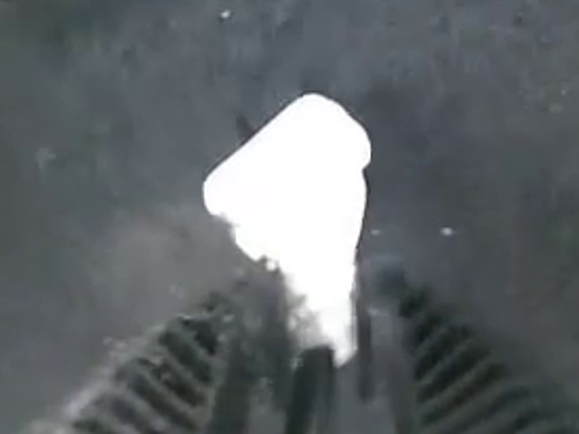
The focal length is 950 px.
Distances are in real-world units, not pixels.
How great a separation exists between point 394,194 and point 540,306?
0.108ft

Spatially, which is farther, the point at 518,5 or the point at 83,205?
the point at 83,205

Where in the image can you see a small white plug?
(293, 182)

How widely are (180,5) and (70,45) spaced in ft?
0.06

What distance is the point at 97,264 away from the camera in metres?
0.17

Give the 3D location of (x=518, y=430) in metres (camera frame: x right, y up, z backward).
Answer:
(0.023, -0.021, -0.096)

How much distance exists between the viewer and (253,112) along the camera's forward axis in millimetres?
155

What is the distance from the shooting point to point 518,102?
0.490ft

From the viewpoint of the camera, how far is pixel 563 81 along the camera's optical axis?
0.15 meters

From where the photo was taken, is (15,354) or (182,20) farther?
(15,354)

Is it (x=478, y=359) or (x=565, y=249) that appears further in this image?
(x=565, y=249)

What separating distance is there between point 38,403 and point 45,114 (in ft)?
0.18

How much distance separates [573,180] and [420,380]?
6.1cm

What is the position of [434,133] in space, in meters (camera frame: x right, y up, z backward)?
(0.024, 0.013, -0.153)

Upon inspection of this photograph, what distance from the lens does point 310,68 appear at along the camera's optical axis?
151 mm

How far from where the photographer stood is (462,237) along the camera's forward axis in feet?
0.53

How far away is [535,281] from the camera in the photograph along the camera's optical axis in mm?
162

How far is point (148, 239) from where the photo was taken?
0.17 metres
